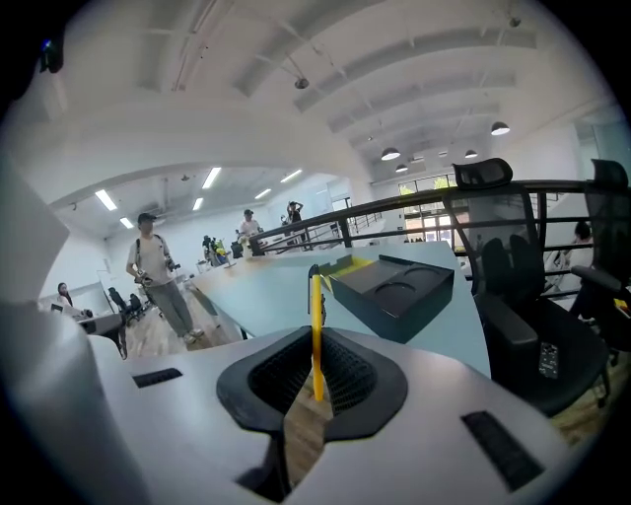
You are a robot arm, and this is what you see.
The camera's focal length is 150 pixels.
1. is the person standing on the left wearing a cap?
Yes, they have a dark cap on.
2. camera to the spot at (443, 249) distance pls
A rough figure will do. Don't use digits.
Fifty-five centimetres.
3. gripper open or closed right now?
Open
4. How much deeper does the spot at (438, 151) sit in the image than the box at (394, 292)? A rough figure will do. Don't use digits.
Three hundred seventy-eight centimetres.
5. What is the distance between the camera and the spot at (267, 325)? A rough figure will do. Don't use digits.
Forty centimetres.
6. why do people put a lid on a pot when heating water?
A lid traps heat and steam, so the water boils faster.
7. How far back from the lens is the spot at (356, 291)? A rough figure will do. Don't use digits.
Thirty-one centimetres.
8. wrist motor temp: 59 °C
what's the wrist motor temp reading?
59 °C
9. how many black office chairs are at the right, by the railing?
Two chairs
